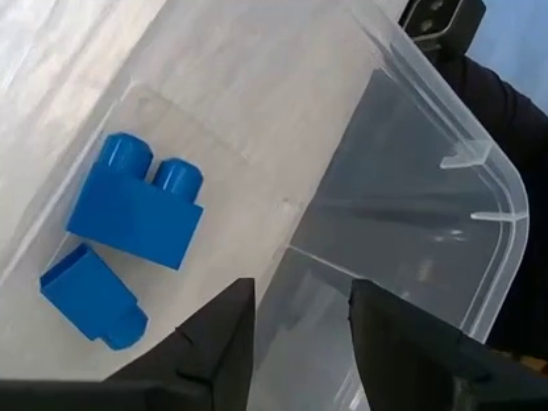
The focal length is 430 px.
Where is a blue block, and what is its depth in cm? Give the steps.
Pixel: (90, 294)
Edges: (74, 324), (119, 279)
Size in pixels = √((119 - 74)² + (324 - 279)²) = 64 px
True size ≈ 3.1 cm
Distance from the camera = focal length × true size / size in pixels = 430 × 3.1 / 64 = 20.8 cm
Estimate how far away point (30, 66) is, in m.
0.225
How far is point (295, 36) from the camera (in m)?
0.292
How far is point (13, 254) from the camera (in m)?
0.234
